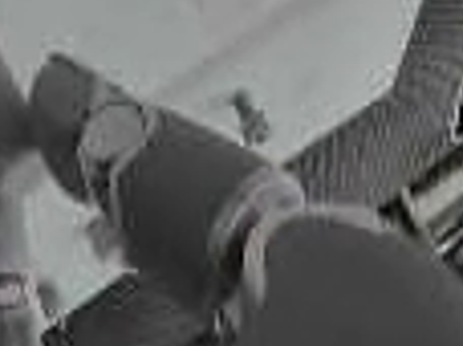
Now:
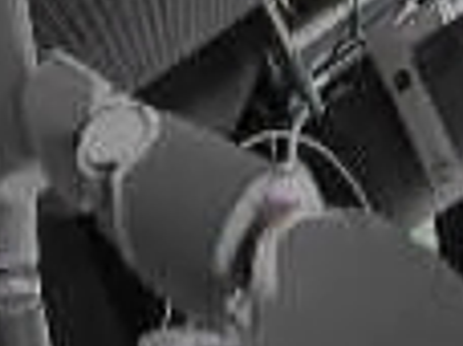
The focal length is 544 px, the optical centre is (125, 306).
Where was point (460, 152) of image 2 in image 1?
out of view
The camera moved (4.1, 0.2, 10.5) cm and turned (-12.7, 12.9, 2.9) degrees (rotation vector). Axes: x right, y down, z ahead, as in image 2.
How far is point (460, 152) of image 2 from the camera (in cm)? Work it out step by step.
Same point in image 1: out of view, so can't triangulate
Depth by eye ≈ 109.4 cm
